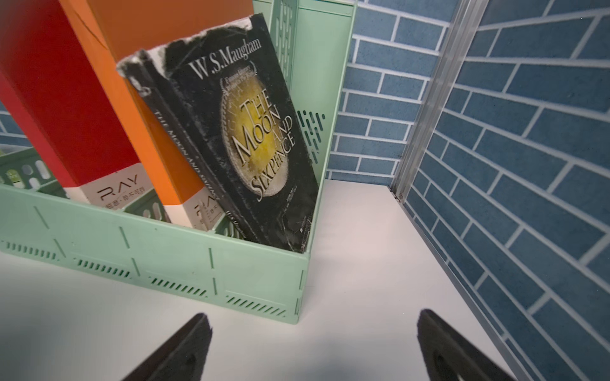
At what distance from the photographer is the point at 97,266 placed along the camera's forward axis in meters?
0.227

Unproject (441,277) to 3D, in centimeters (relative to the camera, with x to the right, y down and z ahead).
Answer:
(19.4, 10.8, 31.1)

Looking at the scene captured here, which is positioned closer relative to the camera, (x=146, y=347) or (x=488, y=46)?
(x=146, y=347)

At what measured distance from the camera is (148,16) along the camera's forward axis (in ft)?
0.477

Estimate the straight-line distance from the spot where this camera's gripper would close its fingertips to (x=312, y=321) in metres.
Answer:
0.146

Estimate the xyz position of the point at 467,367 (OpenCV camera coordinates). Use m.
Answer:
(0.048, 0.048, 0.064)

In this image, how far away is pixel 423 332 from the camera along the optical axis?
8.8 cm

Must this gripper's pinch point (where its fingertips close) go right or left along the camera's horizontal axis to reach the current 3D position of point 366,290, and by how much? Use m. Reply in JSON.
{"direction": "right", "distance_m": 0.072}

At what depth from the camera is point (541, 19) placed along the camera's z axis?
0.274 m

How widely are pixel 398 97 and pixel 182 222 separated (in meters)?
0.454

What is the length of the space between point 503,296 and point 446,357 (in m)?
0.315

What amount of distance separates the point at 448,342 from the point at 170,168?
201 mm

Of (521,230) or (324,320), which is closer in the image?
(324,320)

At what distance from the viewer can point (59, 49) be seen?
0.557 feet

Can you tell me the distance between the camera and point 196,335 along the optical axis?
0.084 metres

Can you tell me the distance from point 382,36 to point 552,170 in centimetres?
32.2

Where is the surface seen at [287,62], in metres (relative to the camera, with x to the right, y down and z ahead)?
(-0.031, -0.187, 0.316)

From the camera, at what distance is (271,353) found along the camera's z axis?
195 millimetres

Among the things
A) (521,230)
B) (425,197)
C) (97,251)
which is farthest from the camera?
(425,197)

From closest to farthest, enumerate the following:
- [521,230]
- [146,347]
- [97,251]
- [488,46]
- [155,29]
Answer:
[155,29] → [146,347] → [97,251] → [521,230] → [488,46]

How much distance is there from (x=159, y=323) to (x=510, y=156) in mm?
468

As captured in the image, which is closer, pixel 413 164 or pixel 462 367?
pixel 462 367

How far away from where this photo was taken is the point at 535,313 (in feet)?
0.828

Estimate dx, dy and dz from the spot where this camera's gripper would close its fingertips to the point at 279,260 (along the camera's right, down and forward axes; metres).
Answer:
(-0.024, -0.002, 0.082)

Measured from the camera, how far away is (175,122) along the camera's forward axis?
5.15 inches

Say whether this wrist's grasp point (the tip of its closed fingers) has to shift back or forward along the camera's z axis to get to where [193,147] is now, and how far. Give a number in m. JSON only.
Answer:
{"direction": "forward", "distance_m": 0.046}

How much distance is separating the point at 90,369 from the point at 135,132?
176mm
